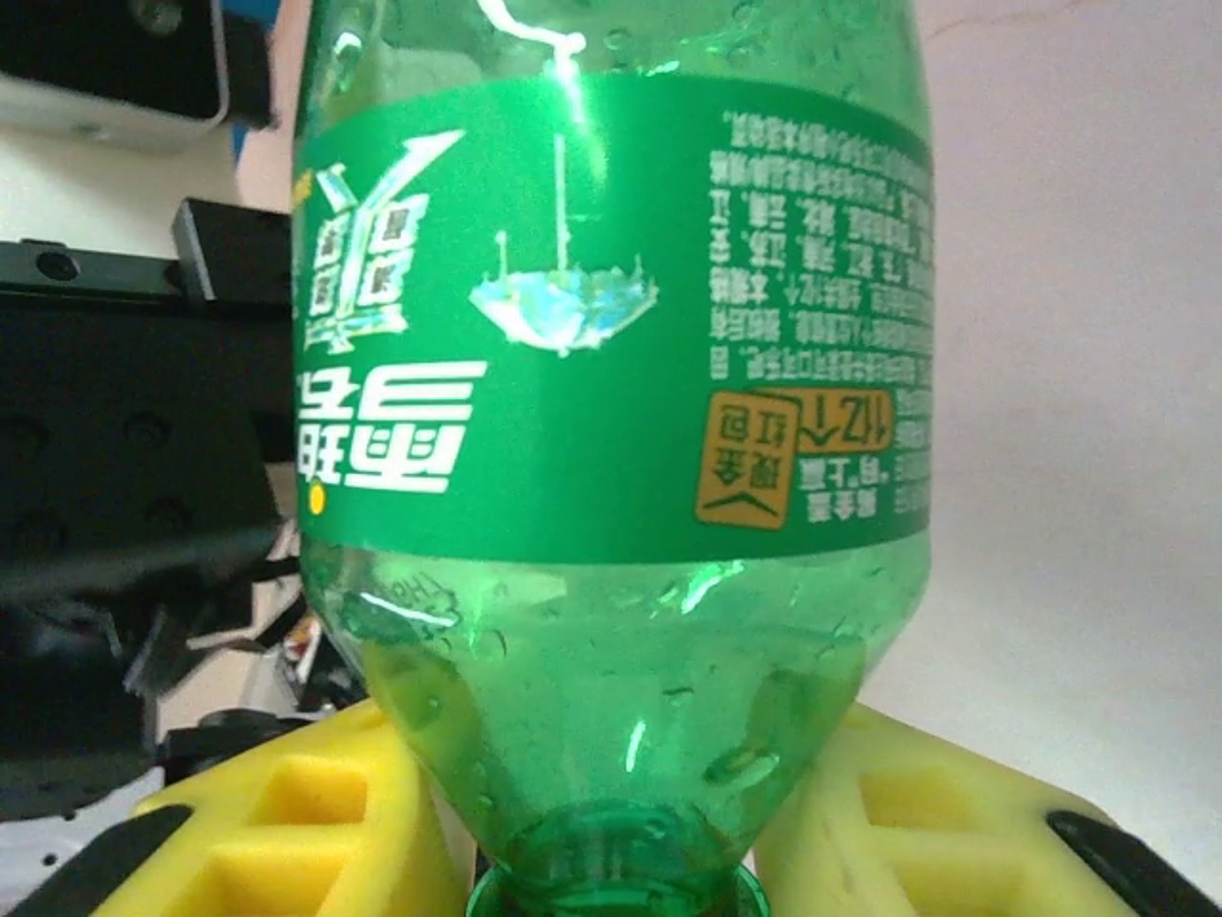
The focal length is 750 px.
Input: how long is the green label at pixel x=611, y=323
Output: That's around 57 mm.
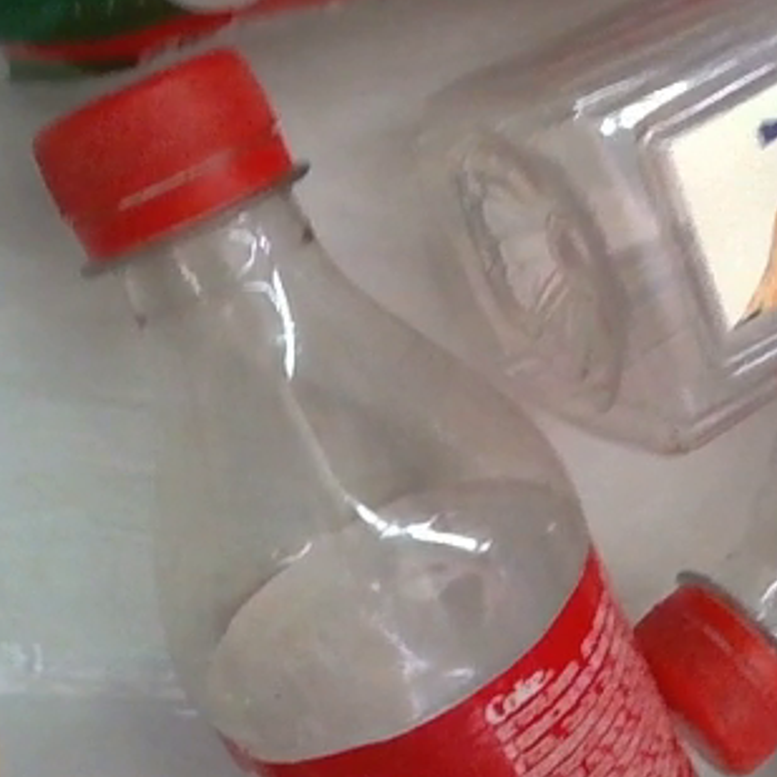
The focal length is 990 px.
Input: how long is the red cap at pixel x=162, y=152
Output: That's around 29 mm.
